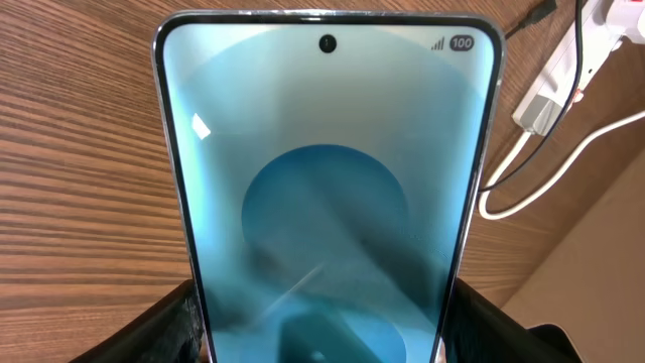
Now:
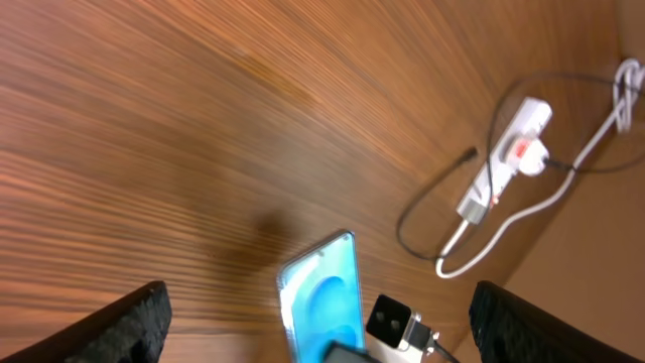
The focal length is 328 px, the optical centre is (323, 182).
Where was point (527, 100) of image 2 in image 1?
out of view
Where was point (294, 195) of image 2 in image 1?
hidden
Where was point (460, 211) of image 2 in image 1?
[519, 117]
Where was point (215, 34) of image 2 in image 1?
out of view
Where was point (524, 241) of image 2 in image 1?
[607, 169]
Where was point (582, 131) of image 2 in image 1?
out of view
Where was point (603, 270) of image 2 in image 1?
out of view
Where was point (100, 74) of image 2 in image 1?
out of view
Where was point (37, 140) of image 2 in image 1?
out of view
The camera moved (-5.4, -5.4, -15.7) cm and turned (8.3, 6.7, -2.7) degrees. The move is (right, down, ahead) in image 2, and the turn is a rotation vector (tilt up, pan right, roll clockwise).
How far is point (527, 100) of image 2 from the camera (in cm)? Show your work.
Match in image 1: out of view, so can't triangulate
Depth by eye ≈ 47.9 cm
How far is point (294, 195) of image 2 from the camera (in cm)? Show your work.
Match in image 1: hidden, so can't triangulate
Depth by eye ≈ 33.2 cm
